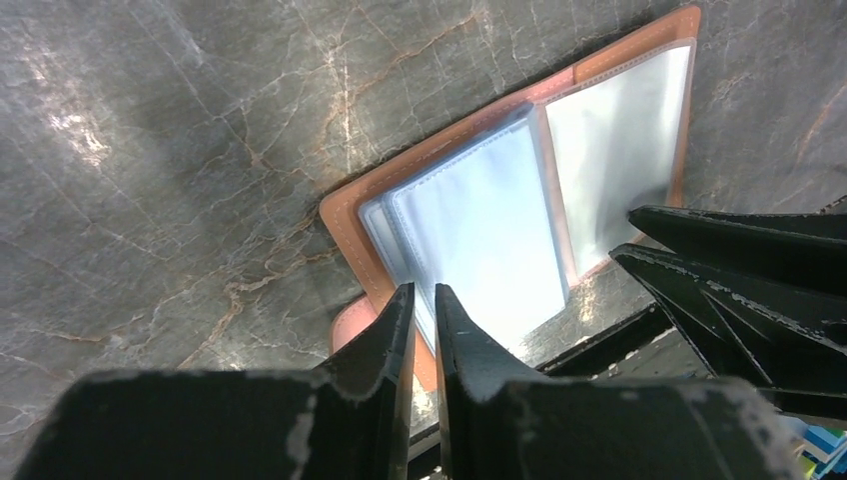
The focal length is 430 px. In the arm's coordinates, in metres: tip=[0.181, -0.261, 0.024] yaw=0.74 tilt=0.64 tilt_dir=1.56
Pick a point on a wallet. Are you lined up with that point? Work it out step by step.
Wallet: pixel (574, 97)
Spot straight below the gripper: (404, 274)
Error right in the image ≈ 0.069 m
Error up in the image ≈ 0.060 m
Image right, in the arm's axes = (cos(yaw), sin(yaw)) = (cos(0.74), sin(0.74)) = (0.738, 0.674)
Image up, in the arm's axes = (-sin(yaw), cos(yaw)) = (-0.674, 0.738)
Move = error right * image right + error up * image up = 0.069 * (0.738, 0.674) + 0.060 * (-0.674, 0.738) = (0.010, 0.091) m
Goal = tip + move = (0.181, -0.261) + (0.010, 0.091) = (0.191, -0.170) m
Length of the move = sqrt(0.010^2 + 0.091^2) = 0.092 m
Lined up (within 0.02 m)? 0.092 >= 0.02, so no
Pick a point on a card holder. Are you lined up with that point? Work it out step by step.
Card holder: pixel (674, 27)
Spot straight below the gripper: (404, 274)
Error right in the image ≈ 0.116 m
Error up in the image ≈ 0.085 m
Image right, in the arm's axes = (cos(yaw), sin(yaw)) = (cos(0.74), sin(0.74)) = (0.738, 0.674)
Image up, in the arm's axes = (-sin(yaw), cos(yaw)) = (-0.674, 0.738)
Move = error right * image right + error up * image up = 0.116 * (0.738, 0.674) + 0.085 * (-0.674, 0.738) = (0.028, 0.141) m
Goal = tip + move = (0.181, -0.261) + (0.028, 0.141) = (0.209, -0.120) m
Length of the move = sqrt(0.028^2 + 0.141^2) = 0.144 m
Lined up (within 0.02 m)? 0.144 >= 0.02, so no
